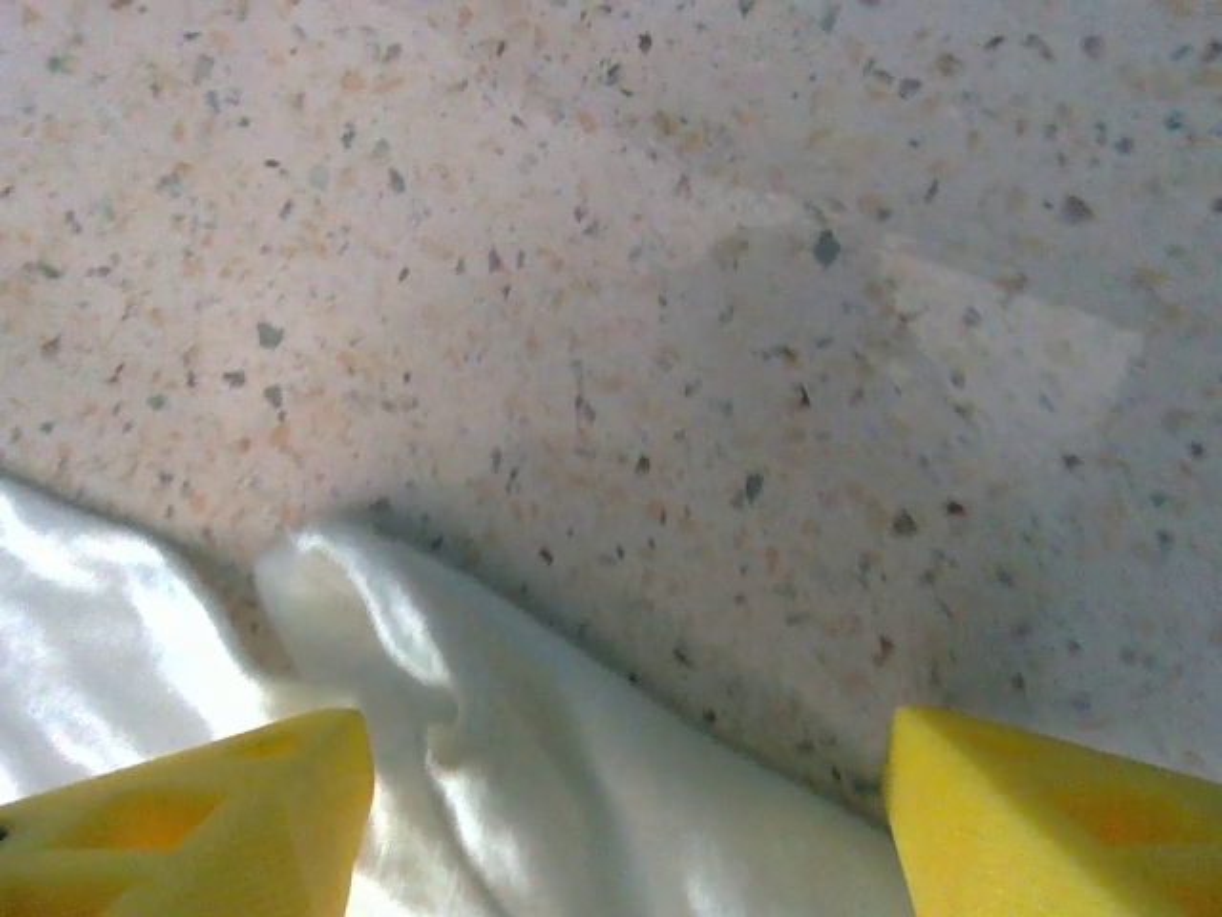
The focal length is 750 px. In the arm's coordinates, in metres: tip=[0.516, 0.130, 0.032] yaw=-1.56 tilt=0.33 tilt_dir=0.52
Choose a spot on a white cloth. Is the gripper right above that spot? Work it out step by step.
White cloth: at (541, 791)
Where the gripper would land: (641, 689)
Gap right in the picture: about -0.016 m
Gap up in the picture: about -0.019 m
Picture right, in the arm's axes = (cos(yaw), sin(yaw)) = (cos(-1.56), sin(-1.56)) = (0.011, -1.000)
Picture up, in the arm's axes = (-sin(yaw), cos(yaw)) = (1.000, 0.011)
Move = gap right * picture right + gap up * picture up = -0.016 * (0.011, -1.000) + (-0.019) * (1.000, 0.011) = (-0.019, 0.016) m
Target = tip + move = (0.516, 0.130) + (-0.019, 0.016) = (0.497, 0.146) m
Length of the move = sqrt((-0.019)^2 + 0.016^2) = 0.025 m
Lined up (within 0.02 m)? 0.025 >= 0.02, so no
